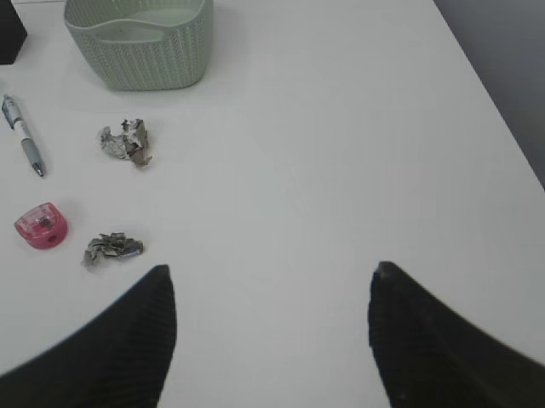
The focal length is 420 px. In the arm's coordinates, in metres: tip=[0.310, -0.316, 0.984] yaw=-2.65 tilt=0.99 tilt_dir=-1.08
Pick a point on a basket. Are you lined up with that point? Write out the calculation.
Basket: pixel (140, 43)
Spot straight below the gripper: (265, 384)
Offset right in the picture ≈ -0.128 m
Offset up in the picture ≈ 0.322 m
Picture right, in the arm's axes = (cos(yaw), sin(yaw)) = (cos(-2.65), sin(-2.65)) = (-0.882, -0.472)
Picture up, in the arm's axes = (-sin(yaw), cos(yaw)) = (0.472, -0.882)
Move = offset right × picture right + offset up × picture up = -0.128 × (-0.882, -0.472) + 0.322 × (0.472, -0.882) = (0.265, -0.224) m
New position = tip + move = (0.310, -0.316) + (0.265, -0.224) = (0.575, -0.540) m
Distance to move = √(0.265² + (-0.224)²) = 0.347 m
Lined up (within 0.02 m)? 0.347 ≥ 0.02, so no
